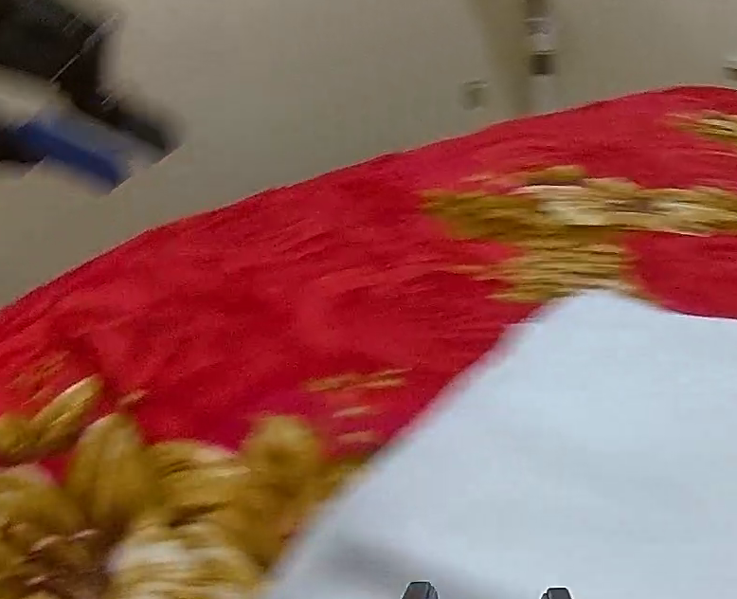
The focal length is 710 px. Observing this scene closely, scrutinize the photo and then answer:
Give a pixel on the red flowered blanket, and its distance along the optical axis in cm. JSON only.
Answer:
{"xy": [307, 295], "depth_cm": 49.1}

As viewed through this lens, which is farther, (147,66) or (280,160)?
(280,160)

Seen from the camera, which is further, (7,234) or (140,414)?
(7,234)

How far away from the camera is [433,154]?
872 mm

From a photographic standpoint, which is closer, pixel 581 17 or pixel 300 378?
pixel 300 378

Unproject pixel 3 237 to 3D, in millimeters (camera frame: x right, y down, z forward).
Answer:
(-792, -165, 1394)

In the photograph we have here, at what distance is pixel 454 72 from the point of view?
2.208m

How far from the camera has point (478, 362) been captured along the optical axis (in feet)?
1.264

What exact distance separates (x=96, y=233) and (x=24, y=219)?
0.602ft

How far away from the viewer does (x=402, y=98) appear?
2.088m

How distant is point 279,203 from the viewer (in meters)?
0.710

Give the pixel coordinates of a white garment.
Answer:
(735,484)

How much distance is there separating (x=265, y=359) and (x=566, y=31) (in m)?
2.124

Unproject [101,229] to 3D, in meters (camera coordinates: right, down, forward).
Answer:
(-0.613, -0.177, 1.553)

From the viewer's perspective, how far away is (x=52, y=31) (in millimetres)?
231

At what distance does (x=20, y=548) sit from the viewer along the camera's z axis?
0.290 metres

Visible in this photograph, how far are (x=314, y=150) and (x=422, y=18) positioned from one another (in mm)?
554

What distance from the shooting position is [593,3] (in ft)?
6.881

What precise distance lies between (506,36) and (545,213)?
1.821 meters
